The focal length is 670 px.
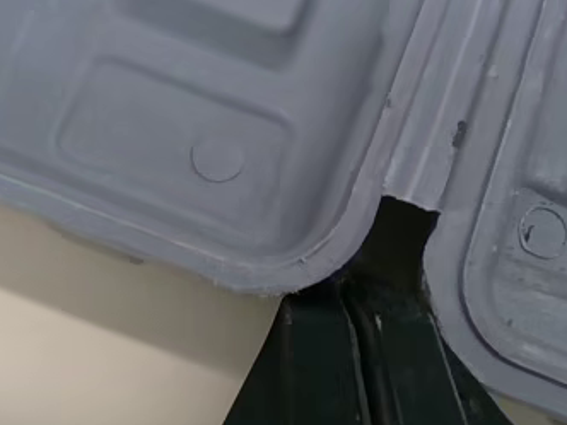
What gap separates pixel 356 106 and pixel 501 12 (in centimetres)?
2.4

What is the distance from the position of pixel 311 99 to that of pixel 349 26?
0.046ft

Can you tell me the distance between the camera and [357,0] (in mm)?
110

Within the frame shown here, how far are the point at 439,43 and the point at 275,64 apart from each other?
0.092 feet

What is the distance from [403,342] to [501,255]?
24 millimetres

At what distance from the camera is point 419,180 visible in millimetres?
85

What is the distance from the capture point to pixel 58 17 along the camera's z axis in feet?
0.354

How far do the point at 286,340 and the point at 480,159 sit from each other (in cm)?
3.5

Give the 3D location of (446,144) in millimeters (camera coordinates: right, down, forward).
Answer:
(21, -9, 86)

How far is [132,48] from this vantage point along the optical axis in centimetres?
10.7

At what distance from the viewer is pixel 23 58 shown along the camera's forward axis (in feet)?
0.347

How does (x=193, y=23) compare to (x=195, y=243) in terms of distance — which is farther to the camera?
(x=193, y=23)

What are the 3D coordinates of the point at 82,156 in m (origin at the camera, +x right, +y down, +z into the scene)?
(-0.030, -0.008, 0.102)

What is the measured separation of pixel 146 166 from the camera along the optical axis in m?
0.102

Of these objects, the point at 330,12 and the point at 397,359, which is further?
the point at 330,12

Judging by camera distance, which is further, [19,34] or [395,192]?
[19,34]

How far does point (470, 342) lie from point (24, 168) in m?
0.067

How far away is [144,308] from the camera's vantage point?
0.105 metres

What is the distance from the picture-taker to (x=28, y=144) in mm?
102

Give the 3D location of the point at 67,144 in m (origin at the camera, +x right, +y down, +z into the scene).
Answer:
(-0.033, -0.010, 0.102)

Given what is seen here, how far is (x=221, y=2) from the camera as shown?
0.358 ft
